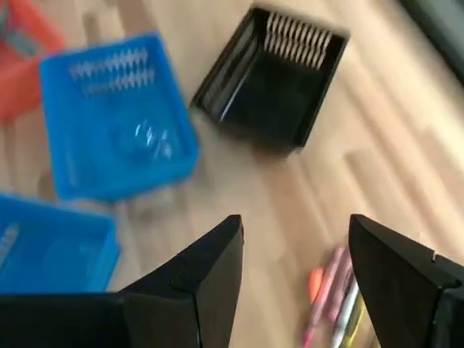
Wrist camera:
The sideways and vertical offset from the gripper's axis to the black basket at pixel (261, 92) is 0.022 m to the left and 0.016 m up.
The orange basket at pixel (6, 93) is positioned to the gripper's left.
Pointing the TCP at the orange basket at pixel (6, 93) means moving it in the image up.
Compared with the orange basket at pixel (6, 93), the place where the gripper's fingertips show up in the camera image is lower.
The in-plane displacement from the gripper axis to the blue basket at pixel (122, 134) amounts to 0.167 m to the left and 0.021 m down.
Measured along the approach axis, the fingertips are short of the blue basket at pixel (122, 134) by 0.224 m.
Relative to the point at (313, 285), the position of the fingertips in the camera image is higher.
